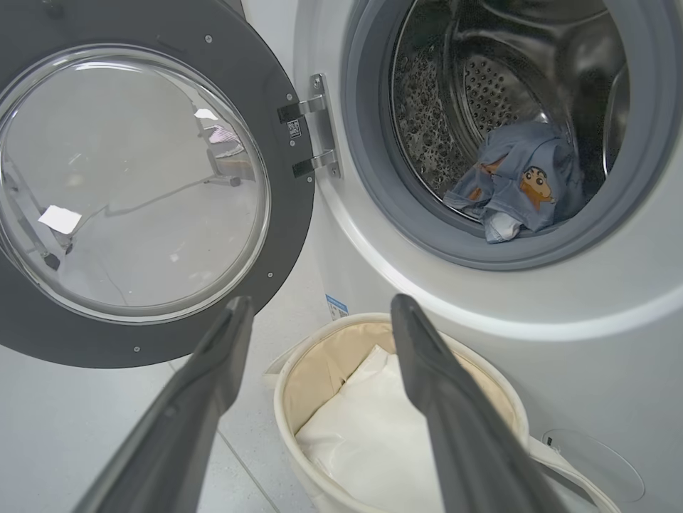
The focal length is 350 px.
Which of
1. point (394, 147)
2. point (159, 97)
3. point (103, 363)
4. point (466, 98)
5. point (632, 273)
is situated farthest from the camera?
point (466, 98)

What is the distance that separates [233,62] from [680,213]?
0.445 meters

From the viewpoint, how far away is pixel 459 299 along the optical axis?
48.6cm

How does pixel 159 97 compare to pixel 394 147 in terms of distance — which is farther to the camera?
pixel 394 147

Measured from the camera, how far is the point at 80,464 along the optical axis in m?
0.624

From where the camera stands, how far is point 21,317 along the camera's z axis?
352mm

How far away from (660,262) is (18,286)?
2.004 ft

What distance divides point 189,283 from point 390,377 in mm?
335

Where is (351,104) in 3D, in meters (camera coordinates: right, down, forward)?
(0.012, -0.198, 0.455)

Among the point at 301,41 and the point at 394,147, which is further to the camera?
the point at 394,147

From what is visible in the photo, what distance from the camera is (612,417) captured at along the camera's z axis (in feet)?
1.234

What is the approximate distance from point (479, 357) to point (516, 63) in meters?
0.497

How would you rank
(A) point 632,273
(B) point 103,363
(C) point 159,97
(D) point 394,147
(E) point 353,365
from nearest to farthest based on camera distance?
(A) point 632,273, (C) point 159,97, (B) point 103,363, (D) point 394,147, (E) point 353,365

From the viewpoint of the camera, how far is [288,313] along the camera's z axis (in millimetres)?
954

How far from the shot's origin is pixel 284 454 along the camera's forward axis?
595 millimetres

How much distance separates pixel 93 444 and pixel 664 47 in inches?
38.68

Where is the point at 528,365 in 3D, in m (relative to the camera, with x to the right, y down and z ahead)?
(0.221, 0.130, 0.424)

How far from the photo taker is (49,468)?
24.54 inches

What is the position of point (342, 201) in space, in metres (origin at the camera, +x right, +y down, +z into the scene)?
(-0.001, -0.089, 0.568)

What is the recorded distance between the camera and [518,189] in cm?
44.3

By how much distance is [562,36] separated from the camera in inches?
21.35

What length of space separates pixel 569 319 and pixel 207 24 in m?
0.500
